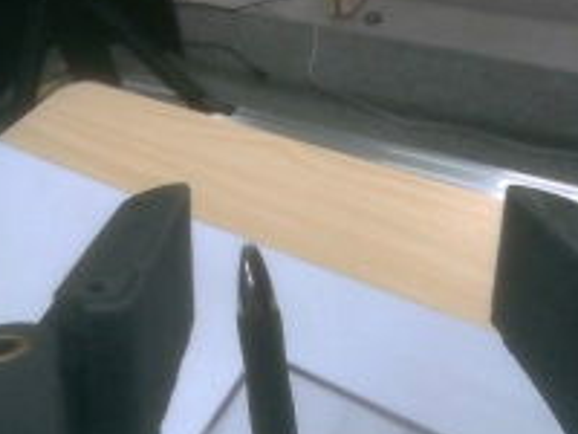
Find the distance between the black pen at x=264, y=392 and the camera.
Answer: 0.158 meters
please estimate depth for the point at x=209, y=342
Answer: 0.294 meters
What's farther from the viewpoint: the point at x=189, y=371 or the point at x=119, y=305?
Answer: the point at x=189, y=371
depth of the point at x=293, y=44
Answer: 1.654 meters
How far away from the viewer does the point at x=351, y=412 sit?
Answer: 0.162 meters
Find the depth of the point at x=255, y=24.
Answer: 1.680 meters
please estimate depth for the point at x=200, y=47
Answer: 1.737 meters
